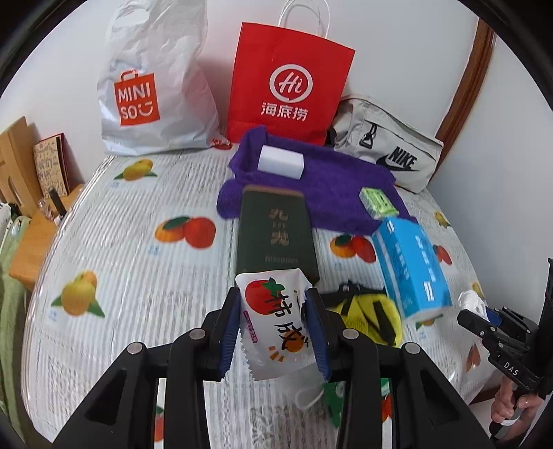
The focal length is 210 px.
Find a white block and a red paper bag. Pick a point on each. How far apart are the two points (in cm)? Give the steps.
White block: pixel (277, 161), depth ≈ 35.5 cm
Red paper bag: pixel (289, 77), depth ≈ 31.7 cm
Offset in the image plane ≈ 17.5 cm
Depth offset = 35.5 - 31.7 = 3.8 cm
Straight-line distance = √(offset in the image plane² + depth offset²) = √(17.5² + 3.8²) = 17.9 cm
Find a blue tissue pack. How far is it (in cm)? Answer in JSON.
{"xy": [415, 283], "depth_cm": 22.2}
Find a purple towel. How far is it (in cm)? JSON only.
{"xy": [331, 183], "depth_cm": 39.9}
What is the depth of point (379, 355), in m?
0.069
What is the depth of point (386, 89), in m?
0.428
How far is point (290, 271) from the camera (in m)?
0.133
